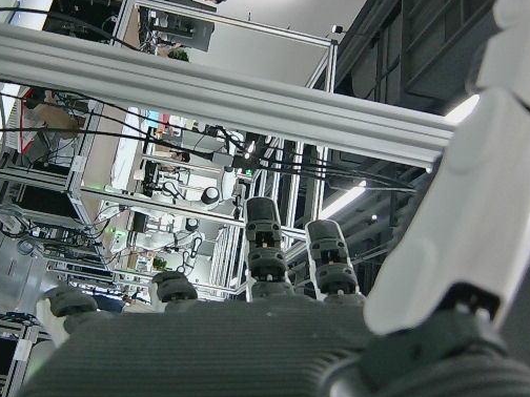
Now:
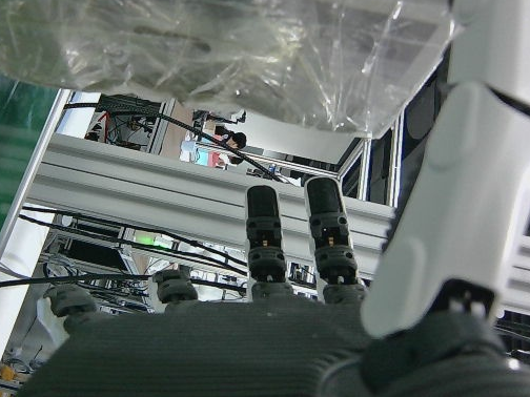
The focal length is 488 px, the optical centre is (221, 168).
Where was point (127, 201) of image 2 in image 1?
[46, 71]
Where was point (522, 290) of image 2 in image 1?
[336, 134]
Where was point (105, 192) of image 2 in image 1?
[29, 65]
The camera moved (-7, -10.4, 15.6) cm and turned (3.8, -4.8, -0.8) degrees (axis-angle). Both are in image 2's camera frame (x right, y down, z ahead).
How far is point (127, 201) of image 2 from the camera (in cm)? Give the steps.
Same point in image 1: (46, 71)
Lens distortion: small
Without the rotation = (46, 71) rotated by (-3.8, 4.8, 0.8) degrees = (94, 104)
Parallax in y = 104 - 201 = -97 px
Pixels from centre = 104 - 168 = -64 px
Depth = (focal length · move down - pixels from centre · move ahead) / parallax = (488 · (-10.4) - (-64) · 15.6) / (-97) = (-5075.2 - (-998.4)) / (-97) = -4076.8 / (-97) = 42.0 cm
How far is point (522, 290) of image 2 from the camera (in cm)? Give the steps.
Same point in image 1: (336, 134)
Lens distortion: small
Without the rotation = (336, 134) rotated by (-3.8, 4.8, 0.8) degrees = (380, 168)
Parallax in x = 380 - 522 = -142 px
Pixels from centre = 380 - 221 = 159 px
Depth = (focal length · move right - pixels from centre · move ahead) / parallax = (488 · (-7) - 159 · 15.6) / (-142) = (-3416 - 2480.4) / (-142) = -5896.4 / (-142) = 41.5 cm
